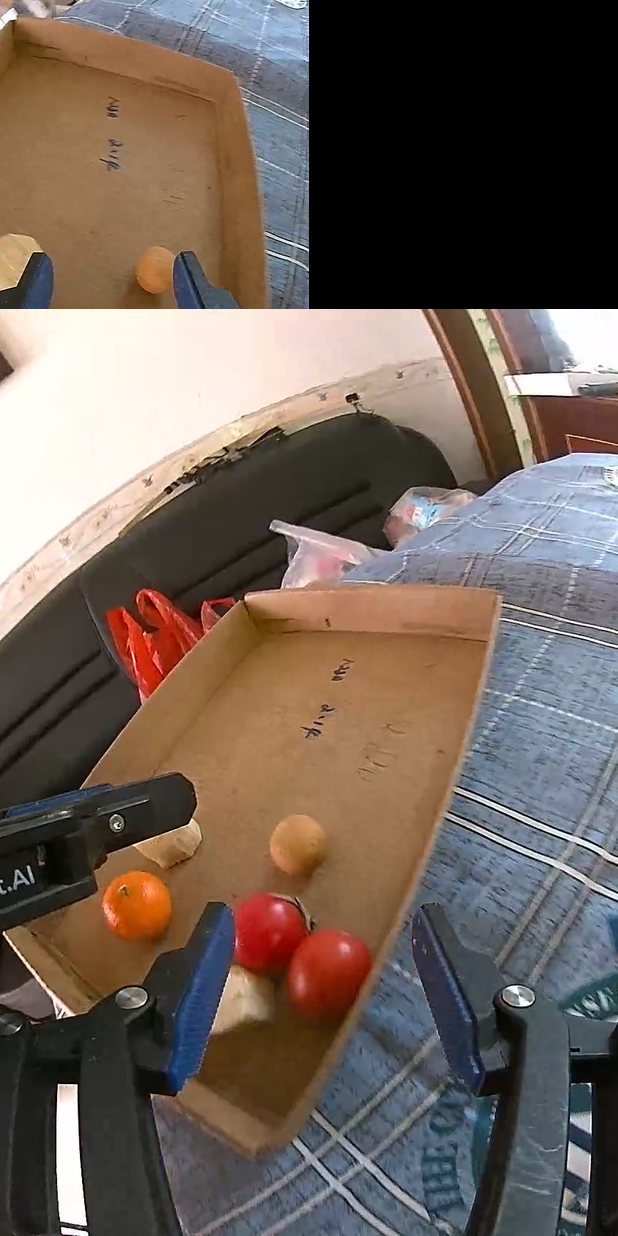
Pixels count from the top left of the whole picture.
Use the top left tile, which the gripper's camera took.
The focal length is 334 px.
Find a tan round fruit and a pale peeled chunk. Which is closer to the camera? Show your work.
Tan round fruit: at (154, 269), depth ≈ 17.5 cm
Pale peeled chunk: at (9, 261), depth ≈ 15.1 cm
Compare the depths: 15.1 < 17.5
Closer to the camera: pale peeled chunk
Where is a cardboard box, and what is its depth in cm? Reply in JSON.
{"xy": [247, 165], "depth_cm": 22.3}
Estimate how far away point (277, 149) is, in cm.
27.7
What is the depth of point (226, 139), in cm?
26.0
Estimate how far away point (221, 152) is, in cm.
25.9
